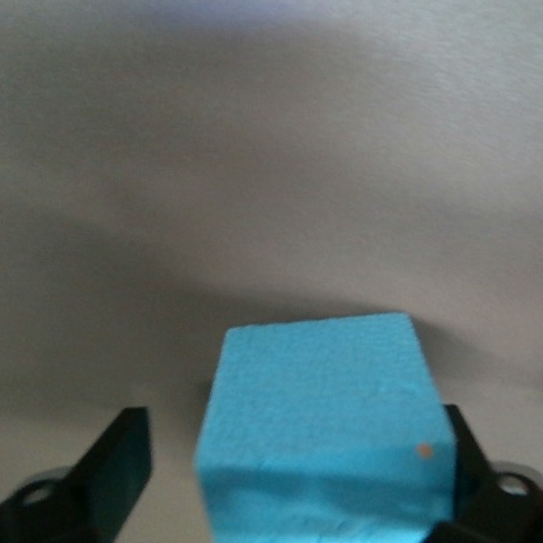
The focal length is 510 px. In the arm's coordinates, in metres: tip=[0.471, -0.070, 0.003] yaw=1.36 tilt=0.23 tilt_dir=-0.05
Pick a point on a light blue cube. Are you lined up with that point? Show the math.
Light blue cube: at (323, 426)
Where the gripper would land: (292, 397)
Offset right in the picture ≈ 0.009 m
Offset up in the picture ≈ 0.026 m (measured in the arm's xy plane; from this camera angle, the point appears below the landing spot)
Picture right, in the arm's axes = (cos(yaw), sin(yaw)) = (cos(1.36), sin(1.36)) = (0.209, 0.978)
Picture up, in the arm's axes = (-sin(yaw), cos(yaw)) = (-0.978, 0.209)
Move = offset right × picture right + offset up × picture up = 0.009 × (0.209, 0.978) + 0.026 × (-0.978, 0.209) = (-0.024, 0.014) m
New position = tip + move = (0.471, -0.070) + (-0.024, 0.014) = (0.447, -0.056) m
Distance to move = √((-0.024)² + 0.014²) = 0.028 m
Lined up (within 0.02 m)? 0.028 ≥ 0.02, so no
